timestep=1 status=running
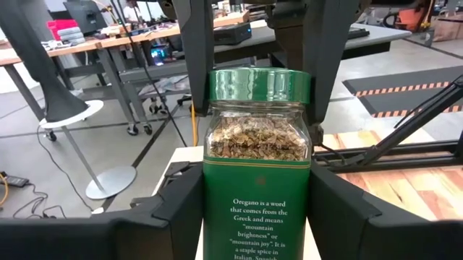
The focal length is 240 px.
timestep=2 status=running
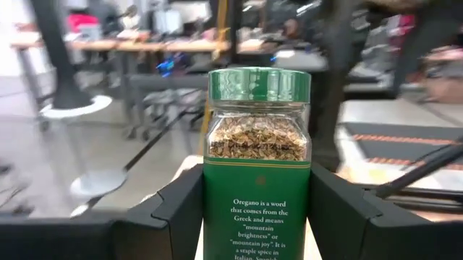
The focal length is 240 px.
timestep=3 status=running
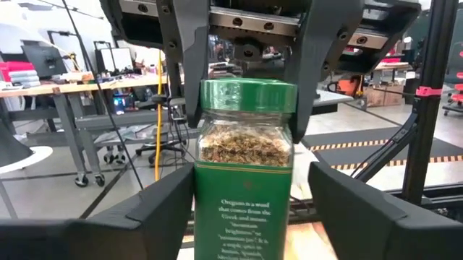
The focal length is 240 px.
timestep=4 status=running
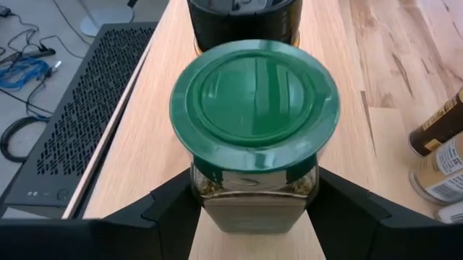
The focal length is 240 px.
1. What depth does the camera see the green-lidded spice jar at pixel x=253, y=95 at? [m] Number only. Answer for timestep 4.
0.066
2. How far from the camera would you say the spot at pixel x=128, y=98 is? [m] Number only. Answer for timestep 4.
0.397
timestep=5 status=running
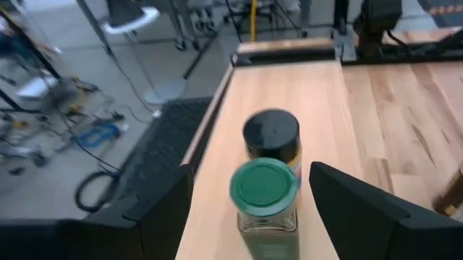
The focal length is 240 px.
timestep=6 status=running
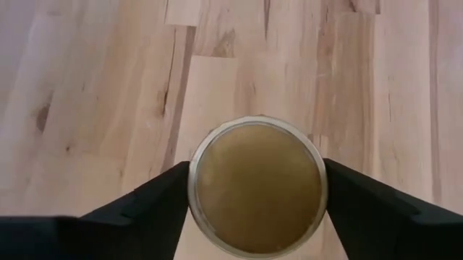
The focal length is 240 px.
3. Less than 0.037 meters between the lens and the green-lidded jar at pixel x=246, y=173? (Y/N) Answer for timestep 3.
N
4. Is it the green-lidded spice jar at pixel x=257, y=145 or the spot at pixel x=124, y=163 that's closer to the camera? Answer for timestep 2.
green-lidded spice jar at pixel x=257, y=145
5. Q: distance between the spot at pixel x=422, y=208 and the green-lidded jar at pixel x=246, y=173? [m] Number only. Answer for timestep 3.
0.055
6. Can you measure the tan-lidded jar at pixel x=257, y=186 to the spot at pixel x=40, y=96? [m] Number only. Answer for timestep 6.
0.253
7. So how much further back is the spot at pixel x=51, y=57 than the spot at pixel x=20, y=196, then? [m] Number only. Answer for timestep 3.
1.104
